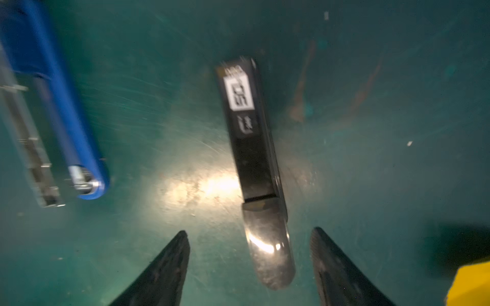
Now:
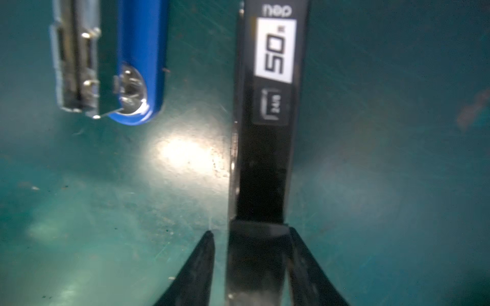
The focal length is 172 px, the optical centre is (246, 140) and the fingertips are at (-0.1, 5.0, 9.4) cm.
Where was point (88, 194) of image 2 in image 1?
[92, 251]
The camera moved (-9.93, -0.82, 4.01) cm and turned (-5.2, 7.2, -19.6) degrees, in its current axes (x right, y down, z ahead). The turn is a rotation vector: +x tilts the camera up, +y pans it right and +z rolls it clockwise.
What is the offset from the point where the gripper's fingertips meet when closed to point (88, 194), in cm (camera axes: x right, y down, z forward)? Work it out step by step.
In image 1: (92, 251)
Lens distortion: small
Without the rotation = (92, 251) rotated by (5.2, -7.2, 19.6) degrees = (26, 178)
Disparity in x = 26 − 88 = -62 px
Pixels from centre = 26 − 246 = -220 px
Depth = (focal length × move right − pixels from centre × move ahead) ÷ disparity = (172 × (-9.93) − (-220) × 4.01) ÷ (-62) = (-1707.96 − (-882.2)) ÷ (-62) = -825.76 ÷ (-62) = 13.3 cm
Right of the camera ≈ -12.2 cm
Down from the camera ≈ 4.0 cm
From the fingertips = (right, down, depth) − fingertips = (-12.2, 4.0, 13.3) − (-0.1, 5.0, 9.4) = (-12.1, -1.0, 3.9) cm
Between the fingers? no
